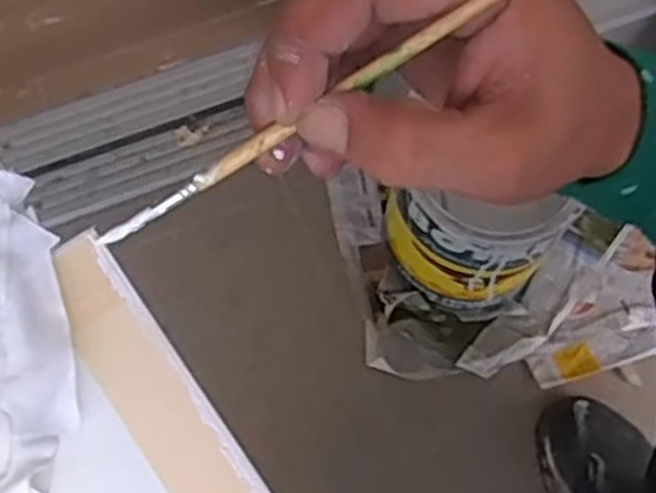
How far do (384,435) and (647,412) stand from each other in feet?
0.857

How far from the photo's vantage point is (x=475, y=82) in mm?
247

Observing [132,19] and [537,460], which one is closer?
[537,460]

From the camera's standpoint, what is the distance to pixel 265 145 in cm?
25.5

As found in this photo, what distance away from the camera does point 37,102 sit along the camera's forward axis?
94.5 cm

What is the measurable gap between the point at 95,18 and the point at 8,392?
0.839 metres

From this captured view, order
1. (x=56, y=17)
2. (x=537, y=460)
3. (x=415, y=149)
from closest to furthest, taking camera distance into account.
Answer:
(x=415, y=149) → (x=537, y=460) → (x=56, y=17)

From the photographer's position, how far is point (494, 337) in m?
0.879

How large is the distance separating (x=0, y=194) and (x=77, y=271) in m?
0.038

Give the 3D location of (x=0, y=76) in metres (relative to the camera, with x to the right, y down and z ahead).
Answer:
(-0.382, -0.198, 0.976)

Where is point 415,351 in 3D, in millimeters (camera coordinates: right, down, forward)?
(89, 107, 884)

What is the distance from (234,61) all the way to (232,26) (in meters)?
0.055

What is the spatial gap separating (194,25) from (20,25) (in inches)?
8.03

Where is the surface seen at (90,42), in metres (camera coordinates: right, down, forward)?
(-0.283, -0.244, 1.003)

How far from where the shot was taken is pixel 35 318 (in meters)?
0.263

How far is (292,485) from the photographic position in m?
0.855

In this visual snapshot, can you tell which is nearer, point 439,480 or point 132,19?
point 439,480

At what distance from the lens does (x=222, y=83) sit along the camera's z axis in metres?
0.946

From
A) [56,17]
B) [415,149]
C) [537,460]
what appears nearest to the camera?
[415,149]

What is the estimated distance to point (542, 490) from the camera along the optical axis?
33.75 inches

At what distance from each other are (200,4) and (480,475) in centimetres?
63.2

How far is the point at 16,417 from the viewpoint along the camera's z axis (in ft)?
0.827
